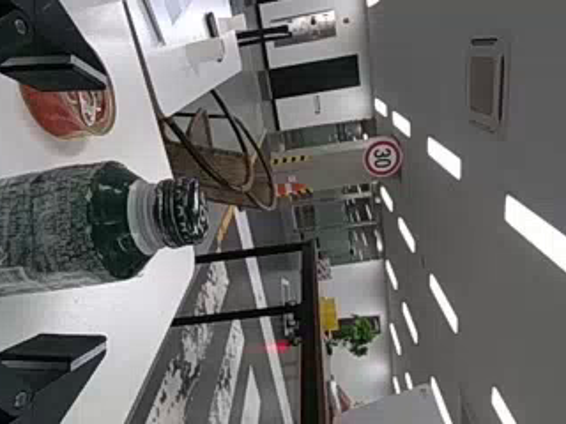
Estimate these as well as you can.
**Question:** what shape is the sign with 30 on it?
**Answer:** It's round.

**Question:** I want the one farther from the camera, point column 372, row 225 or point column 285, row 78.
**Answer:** Point column 372, row 225

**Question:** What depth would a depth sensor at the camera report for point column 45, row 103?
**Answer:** Approx. 0.29 m

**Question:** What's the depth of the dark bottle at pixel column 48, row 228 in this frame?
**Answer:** Approx. 0.19 m

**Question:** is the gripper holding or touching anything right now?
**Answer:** Doesn't look like it, fingers are open

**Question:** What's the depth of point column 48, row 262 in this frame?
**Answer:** Approx. 0.19 m

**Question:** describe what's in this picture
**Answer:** A sideways view of a large indoor space with ceiling lights and road-style floor markings, with a dark green bottle and a red round item on a white tabletop between two black gripper fingers.

